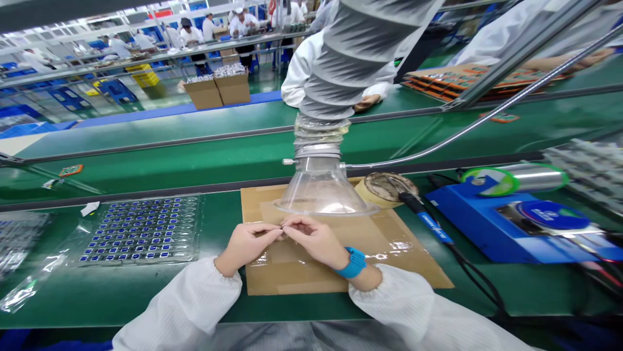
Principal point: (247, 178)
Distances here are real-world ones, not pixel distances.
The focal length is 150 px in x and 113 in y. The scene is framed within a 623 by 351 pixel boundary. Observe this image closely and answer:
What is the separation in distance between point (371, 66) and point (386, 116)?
630 mm

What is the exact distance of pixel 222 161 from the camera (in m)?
0.59

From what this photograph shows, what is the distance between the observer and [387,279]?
240 millimetres

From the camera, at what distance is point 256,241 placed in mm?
293

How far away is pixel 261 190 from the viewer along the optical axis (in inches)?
17.83

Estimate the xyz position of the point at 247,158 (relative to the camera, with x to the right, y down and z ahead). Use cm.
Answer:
(0.1, -9.6, 57.1)

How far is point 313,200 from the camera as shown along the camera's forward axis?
0.892 ft

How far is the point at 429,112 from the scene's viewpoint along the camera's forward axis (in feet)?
2.07

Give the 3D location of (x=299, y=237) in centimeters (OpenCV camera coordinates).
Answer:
(9.4, 13.9, 27.8)

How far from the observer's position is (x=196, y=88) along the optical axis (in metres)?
2.10

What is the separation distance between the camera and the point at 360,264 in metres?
0.25

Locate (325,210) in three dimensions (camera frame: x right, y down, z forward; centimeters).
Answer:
(13.3, 7.0, 26.0)

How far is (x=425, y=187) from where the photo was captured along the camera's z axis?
1.310ft

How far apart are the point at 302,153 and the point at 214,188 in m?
0.29

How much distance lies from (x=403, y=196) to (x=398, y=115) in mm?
555
